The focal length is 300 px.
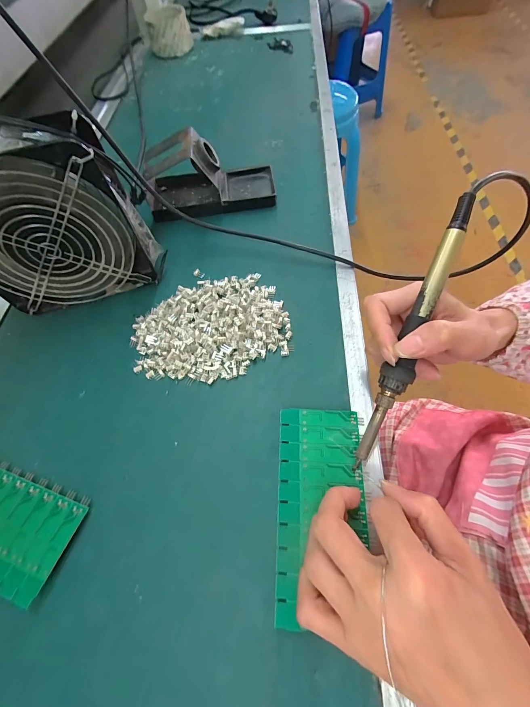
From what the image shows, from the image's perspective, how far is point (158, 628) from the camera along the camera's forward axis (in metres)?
0.194

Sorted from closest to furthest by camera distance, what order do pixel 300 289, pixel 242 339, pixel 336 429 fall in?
pixel 336 429 < pixel 242 339 < pixel 300 289

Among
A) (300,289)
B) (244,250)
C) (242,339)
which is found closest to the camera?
(242,339)

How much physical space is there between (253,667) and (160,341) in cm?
24.7

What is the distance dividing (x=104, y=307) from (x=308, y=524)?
29.2 cm

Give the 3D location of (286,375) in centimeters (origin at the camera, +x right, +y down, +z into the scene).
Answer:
(1.9, 2.0, 27.3)

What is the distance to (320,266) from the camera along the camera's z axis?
0.335 metres

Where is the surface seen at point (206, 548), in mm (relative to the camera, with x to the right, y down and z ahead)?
(-42, 141, 218)

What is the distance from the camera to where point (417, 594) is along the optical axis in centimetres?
13.7

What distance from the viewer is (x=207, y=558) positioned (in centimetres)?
21.4

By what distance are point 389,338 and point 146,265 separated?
260 mm

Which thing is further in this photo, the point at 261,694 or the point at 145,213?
the point at 145,213

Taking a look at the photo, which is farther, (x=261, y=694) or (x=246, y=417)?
(x=246, y=417)

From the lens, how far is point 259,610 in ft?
0.638

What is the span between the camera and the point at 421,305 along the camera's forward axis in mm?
204

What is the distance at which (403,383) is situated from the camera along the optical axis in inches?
8.05

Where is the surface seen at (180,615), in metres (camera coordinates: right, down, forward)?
(-0.055, 0.171, 0.197)

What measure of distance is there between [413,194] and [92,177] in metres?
1.721

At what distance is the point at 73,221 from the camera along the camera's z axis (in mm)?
256

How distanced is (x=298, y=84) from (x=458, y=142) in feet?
5.938

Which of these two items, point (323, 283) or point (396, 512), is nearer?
point (396, 512)

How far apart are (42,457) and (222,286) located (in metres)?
0.224

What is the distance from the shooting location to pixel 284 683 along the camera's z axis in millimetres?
178
